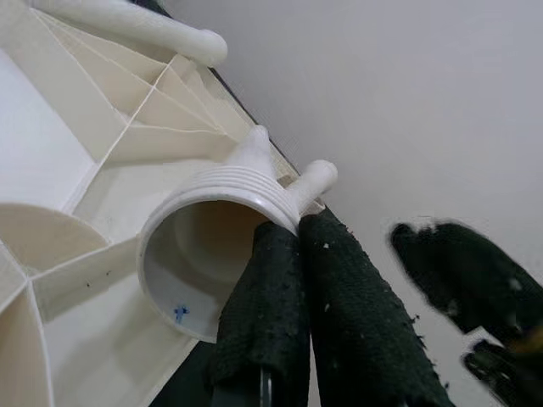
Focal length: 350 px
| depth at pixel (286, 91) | 0.737 metres |
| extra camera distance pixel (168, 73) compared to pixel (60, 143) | 0.162 metres |
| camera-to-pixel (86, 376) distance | 0.115 metres |
